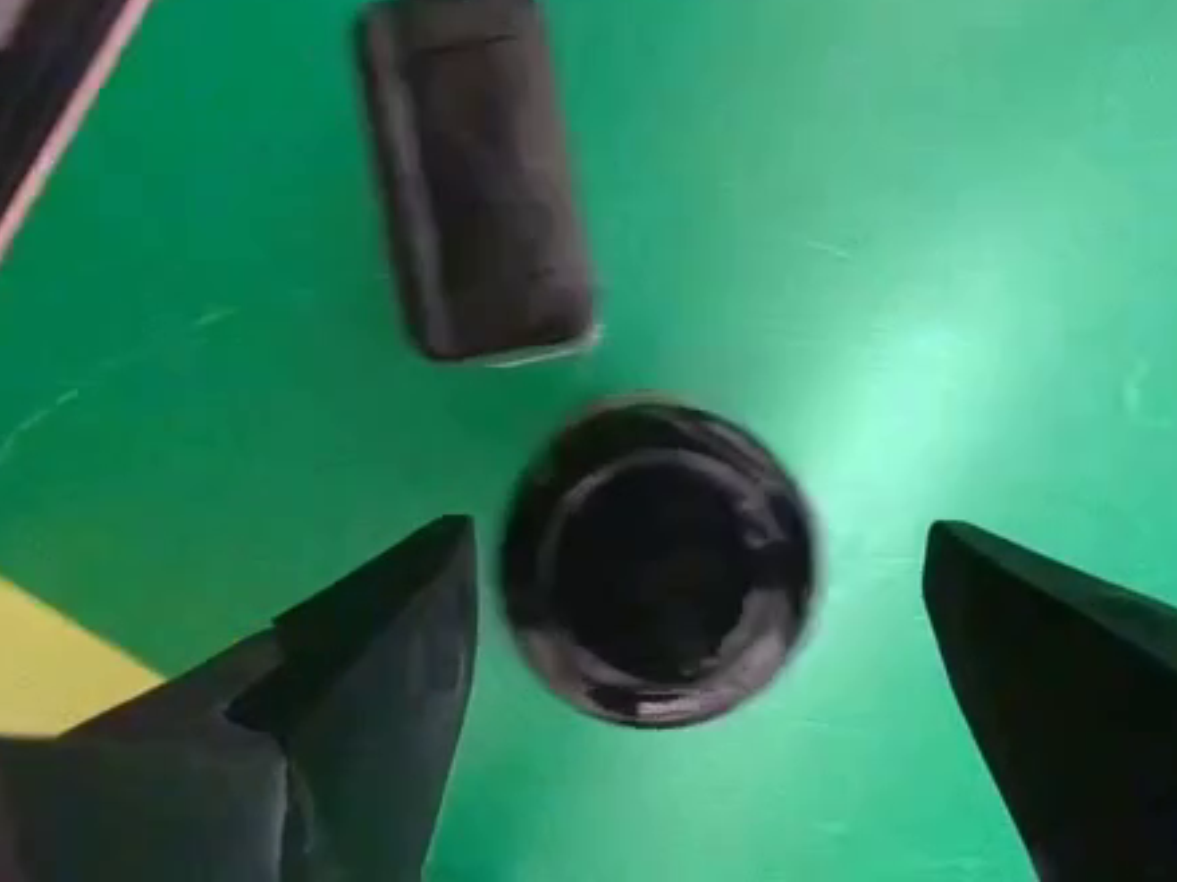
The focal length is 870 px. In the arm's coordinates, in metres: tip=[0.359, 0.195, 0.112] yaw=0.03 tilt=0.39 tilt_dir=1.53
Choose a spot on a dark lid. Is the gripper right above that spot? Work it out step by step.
Dark lid: pixel (655, 561)
Where the gripper would land: (701, 547)
Error right in the picture ~ -0.006 m
Error up in the picture ~ -0.002 m
Picture right, in the arm's axes = (cos(yaw), sin(yaw)) = (cos(0.03), sin(0.03)) = (1.000, 0.030)
Picture up, in the arm's axes = (-sin(yaw), cos(yaw)) = (-0.030, 1.000)
Move = error right * picture right + error up * picture up = -0.006 * (1.000, 0.030) + (-0.002) * (-0.030, 1.000) = (-0.006, -0.002) m
Target = tip + move = (0.359, 0.195) + (-0.006, -0.002) = (0.353, 0.193) m
Length of the move = sqrt((-0.006)**2 + (-0.002)**2) = 0.006 m
Lined up (within 0.02 m)? 0.006 < 0.02, so yes
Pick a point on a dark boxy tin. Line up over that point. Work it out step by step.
Dark boxy tin: pixel (475, 172)
Where the gripper would land: (701, 547)
Error right in the picture ~ -0.033 m
Error up in the picture ~ 0.055 m
Picture right, in the arm's axes = (cos(yaw), sin(yaw)) = (cos(0.03), sin(0.03)) = (1.000, 0.030)
Picture up, in the arm's axes = (-sin(yaw), cos(yaw)) = (-0.030, 1.000)
Move = error right * picture right + error up * picture up = -0.033 * (1.000, 0.030) + 0.055 * (-0.030, 1.000) = (-0.035, 0.054) m
Target = tip + move = (0.359, 0.195) + (-0.035, 0.054) = (0.324, 0.249) m
Length of the move = sqrt((-0.035)**2 + 0.054**2) = 0.064 m
Lined up already (within 0.02 m)? 0.064 >= 0.02, so no
